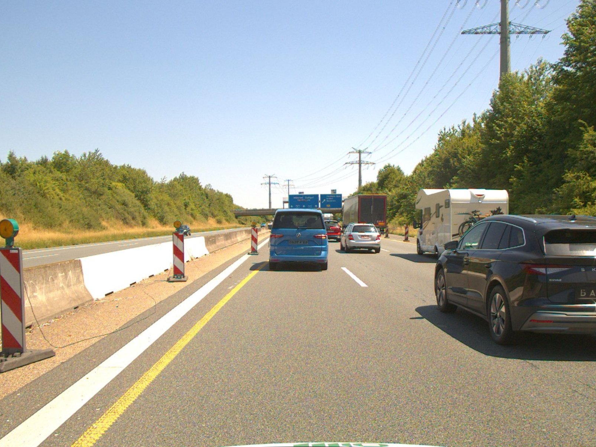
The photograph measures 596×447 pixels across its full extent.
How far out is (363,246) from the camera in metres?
29.5

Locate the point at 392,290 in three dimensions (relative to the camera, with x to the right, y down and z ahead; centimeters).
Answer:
(211, 143, 1340)

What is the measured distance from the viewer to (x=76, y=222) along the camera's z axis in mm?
70151

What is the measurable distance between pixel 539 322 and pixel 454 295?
313 cm

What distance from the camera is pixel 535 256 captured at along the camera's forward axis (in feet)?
22.8

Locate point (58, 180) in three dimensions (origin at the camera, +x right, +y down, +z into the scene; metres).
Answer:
(-29.51, -5.12, 74.75)

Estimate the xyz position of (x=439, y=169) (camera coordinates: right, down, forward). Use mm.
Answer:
(18032, -6525, 76153)

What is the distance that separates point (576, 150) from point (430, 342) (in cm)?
2984

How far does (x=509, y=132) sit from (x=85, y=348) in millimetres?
52861

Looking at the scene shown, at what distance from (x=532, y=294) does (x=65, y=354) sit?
212 inches

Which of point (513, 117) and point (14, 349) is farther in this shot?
point (513, 117)

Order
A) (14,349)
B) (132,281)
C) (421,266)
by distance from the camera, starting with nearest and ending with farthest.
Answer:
(14,349) → (132,281) → (421,266)

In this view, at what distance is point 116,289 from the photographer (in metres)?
13.0

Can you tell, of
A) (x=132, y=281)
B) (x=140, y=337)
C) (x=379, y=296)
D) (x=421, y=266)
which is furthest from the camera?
(x=421, y=266)

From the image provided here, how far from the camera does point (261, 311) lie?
10.1 m

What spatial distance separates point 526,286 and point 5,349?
6.10 meters

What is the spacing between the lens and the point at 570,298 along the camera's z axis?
631 centimetres

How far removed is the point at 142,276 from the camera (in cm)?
1556

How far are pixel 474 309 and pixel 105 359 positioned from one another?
5150 mm

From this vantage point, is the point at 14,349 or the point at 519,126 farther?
the point at 519,126

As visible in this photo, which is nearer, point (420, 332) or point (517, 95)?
point (420, 332)

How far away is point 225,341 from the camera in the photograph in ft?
25.1

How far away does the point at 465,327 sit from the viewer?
8.74 meters
